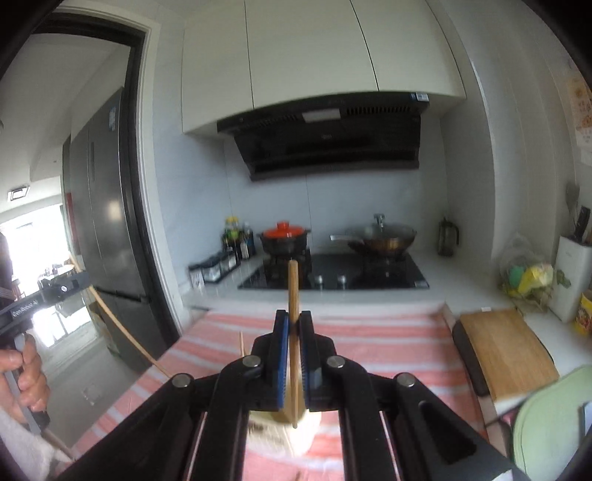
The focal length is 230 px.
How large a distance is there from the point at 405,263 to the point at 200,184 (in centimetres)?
102.7

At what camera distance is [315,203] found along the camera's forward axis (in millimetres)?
1211

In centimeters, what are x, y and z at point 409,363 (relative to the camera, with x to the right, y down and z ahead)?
(29.3, 27.0, 46.6)

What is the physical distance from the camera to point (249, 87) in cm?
74.1

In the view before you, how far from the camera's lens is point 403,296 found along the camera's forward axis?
68.5cm

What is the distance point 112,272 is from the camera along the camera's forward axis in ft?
3.17

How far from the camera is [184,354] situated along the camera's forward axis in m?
0.59

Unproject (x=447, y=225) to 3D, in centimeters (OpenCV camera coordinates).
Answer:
(75.9, -14.9, 91.6)

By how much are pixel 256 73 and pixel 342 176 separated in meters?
0.68

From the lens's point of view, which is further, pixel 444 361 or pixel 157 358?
pixel 157 358

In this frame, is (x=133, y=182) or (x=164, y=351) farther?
(x=164, y=351)

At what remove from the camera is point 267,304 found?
30.52 inches

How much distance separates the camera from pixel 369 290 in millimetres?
770

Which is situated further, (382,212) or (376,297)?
(382,212)

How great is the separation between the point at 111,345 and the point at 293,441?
203.4cm

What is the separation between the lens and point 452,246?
36.60 inches

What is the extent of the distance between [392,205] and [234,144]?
3.180ft

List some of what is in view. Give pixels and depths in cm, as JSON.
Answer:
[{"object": "pink-and-white striped tablecloth", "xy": [377, 344], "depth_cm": 56.6}, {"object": "black gas hob", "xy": [355, 274], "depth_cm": 91.7}]
